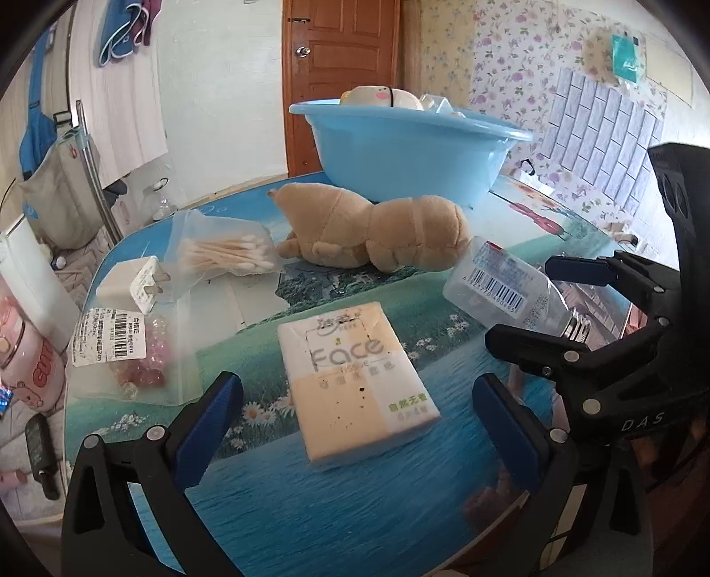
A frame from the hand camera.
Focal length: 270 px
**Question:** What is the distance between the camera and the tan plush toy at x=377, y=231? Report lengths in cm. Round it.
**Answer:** About 14 cm

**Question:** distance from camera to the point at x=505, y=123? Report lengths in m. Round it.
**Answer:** About 0.24 m

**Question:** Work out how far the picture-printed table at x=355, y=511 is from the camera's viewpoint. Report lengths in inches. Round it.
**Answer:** About 3 in

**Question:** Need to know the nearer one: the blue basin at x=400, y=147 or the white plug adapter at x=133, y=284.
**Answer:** The white plug adapter

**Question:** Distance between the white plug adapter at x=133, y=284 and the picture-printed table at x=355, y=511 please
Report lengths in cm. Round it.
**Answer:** About 17 cm

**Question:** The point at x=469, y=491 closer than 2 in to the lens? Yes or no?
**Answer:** No

